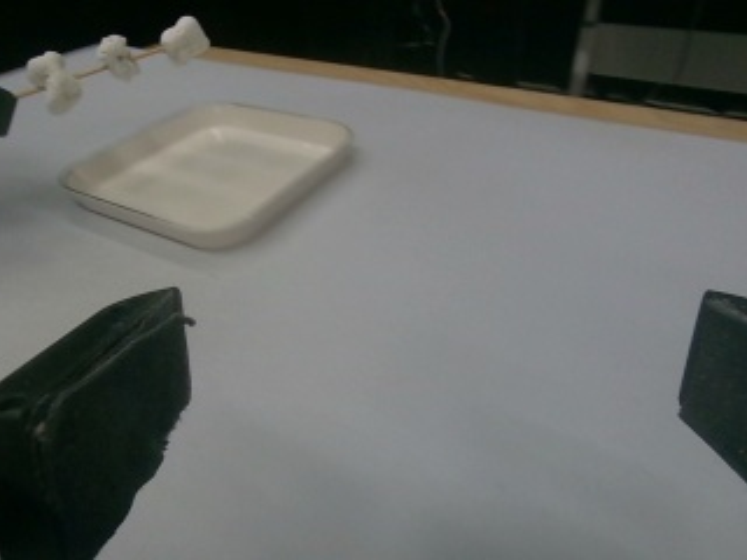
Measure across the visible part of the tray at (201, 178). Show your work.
True span ≈ 15.8 cm
Opposite edges: (121, 218), (331, 121)
Span in the image = √((331 − 121)² + (218 − 121)²) = 231 px
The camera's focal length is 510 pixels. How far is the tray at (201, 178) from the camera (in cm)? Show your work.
Depth = focal length × true span / span in the image = 510 × 15.8 / 231 = 34.9 cm
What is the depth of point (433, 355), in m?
0.217
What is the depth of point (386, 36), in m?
1.757
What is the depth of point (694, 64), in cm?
149.0
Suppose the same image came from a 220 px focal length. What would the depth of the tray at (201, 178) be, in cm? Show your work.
Depth = focal length × true span / span in the image = 220 × 15.8 / 231 = 15.0 cm
